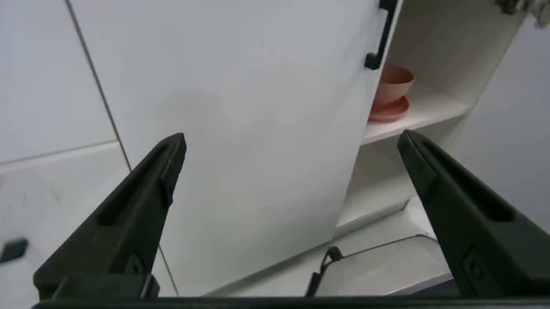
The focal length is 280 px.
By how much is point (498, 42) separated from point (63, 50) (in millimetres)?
774

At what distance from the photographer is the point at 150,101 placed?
0.297 m

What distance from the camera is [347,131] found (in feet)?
1.523

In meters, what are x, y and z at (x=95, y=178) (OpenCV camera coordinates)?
(-0.204, 0.022, 0.320)

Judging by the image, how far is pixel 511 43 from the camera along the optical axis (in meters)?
0.584

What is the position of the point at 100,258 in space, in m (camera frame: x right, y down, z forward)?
(-0.042, 0.024, 0.067)

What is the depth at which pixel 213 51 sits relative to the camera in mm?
294

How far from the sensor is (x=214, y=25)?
27.9 centimetres

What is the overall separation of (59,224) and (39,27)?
0.225 meters

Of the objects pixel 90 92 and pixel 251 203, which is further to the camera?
pixel 251 203

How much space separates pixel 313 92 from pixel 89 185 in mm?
299

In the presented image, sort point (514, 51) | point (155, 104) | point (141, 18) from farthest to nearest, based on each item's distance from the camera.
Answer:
1. point (514, 51)
2. point (155, 104)
3. point (141, 18)

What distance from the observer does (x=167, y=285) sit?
500mm

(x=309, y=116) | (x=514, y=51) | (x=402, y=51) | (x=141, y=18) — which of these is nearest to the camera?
(x=141, y=18)

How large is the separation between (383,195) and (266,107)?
587 millimetres

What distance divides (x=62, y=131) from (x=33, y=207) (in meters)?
0.103

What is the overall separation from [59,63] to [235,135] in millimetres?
193

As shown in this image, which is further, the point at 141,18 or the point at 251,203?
the point at 251,203

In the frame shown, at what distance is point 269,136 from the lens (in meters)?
0.398

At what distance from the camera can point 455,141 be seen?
74.1 centimetres

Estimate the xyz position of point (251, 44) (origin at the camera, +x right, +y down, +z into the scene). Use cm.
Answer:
(-2.5, -12.6, 30.7)

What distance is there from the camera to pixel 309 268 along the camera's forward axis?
0.750 m

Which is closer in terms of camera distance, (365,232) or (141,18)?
(141,18)
